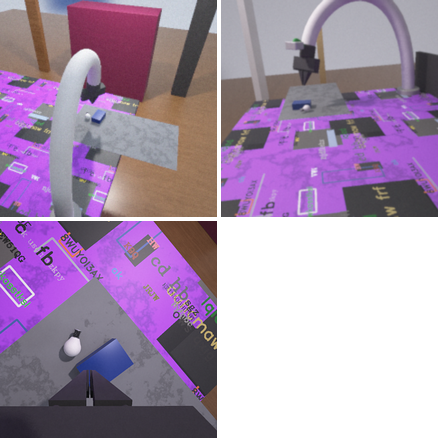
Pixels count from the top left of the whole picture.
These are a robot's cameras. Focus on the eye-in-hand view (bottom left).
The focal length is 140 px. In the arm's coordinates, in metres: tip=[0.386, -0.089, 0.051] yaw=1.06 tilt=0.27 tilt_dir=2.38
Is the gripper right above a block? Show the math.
Block: pixel (107, 360)
Where the gripper would land: (84, 357)
Error right in the picture ≈ 0.030 m
Error up in the picture ≈ -0.002 m
Picture right, in the arm's axes = (cos(yaw), sin(yaw)) = (cos(1.06), sin(1.06)) = (0.489, 0.872)
Picture up, in the arm's axes = (-sin(yaw), cos(yaw)) = (-0.872, 0.489)
Move = error right × picture right + error up × picture up = 0.030 × (0.489, 0.872) + (-0.002) × (-0.872, 0.489) = (0.016, 0.025) m
Target = tip + move = (0.386, -0.089) + (0.016, 0.025) = (0.402, -0.064) m
Distance to move = √(0.016² + 0.025²) = 0.030 m
Lined up (within 0.02 m)? 0.030 ≥ 0.02, so no
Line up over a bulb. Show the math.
Bulb: pixel (73, 344)
Where the gripper would land: (84, 357)
Error right in the picture ≈ -0.016 m
Error up in the picture ≈ 0.021 m
Picture right, in the arm's axes = (cos(yaw), sin(yaw)) = (cos(1.06), sin(1.06)) = (0.489, 0.872)
Picture up, in the arm's axes = (-sin(yaw), cos(yaw)) = (-0.872, 0.489)
Move = error right × picture right + error up × picture up = -0.016 × (0.489, 0.872) + 0.021 × (-0.872, 0.489) = (-0.026, -0.004) m
Target = tip + move = (0.386, -0.089) + (-0.026, -0.004) = (0.360, -0.093) m
Distance to move = √((-0.026)² + (-0.004)²) = 0.026 m
Lined up before the move (within 0.02 m)? 0.026 ≥ 0.02, so no
